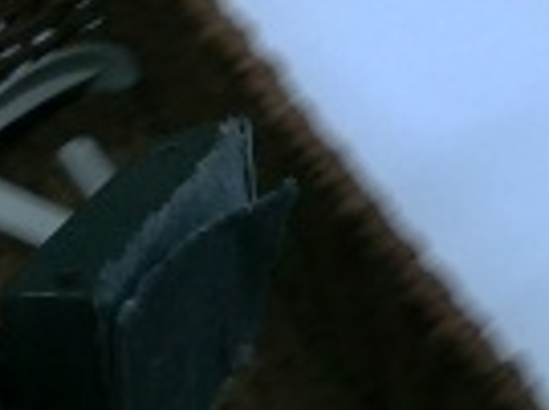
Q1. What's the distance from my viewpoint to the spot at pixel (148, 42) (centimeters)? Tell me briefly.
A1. In this image, the depth of the spot at pixel (148, 42) is roughly 26.5 centimeters.

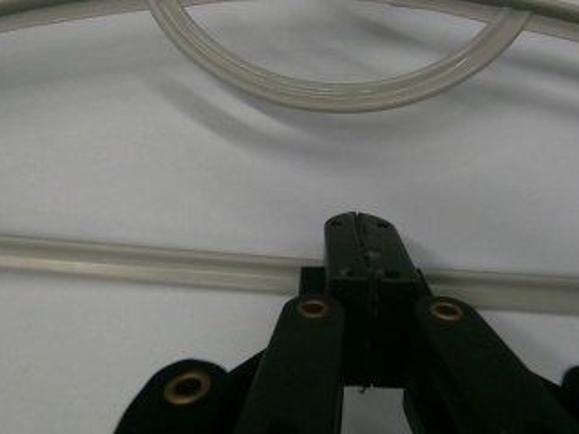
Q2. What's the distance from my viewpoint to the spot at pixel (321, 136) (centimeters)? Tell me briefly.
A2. In this image, the depth of the spot at pixel (321, 136) is roughly 13.5 centimeters.

